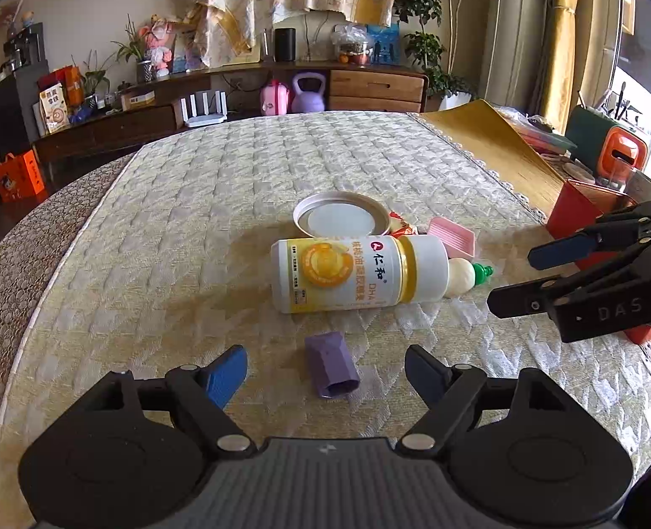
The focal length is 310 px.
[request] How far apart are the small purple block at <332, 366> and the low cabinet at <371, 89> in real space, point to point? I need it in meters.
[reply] 1.64 m
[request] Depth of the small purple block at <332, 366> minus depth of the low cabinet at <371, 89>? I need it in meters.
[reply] -1.30 m
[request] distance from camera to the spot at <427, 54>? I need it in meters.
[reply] 1.44 m
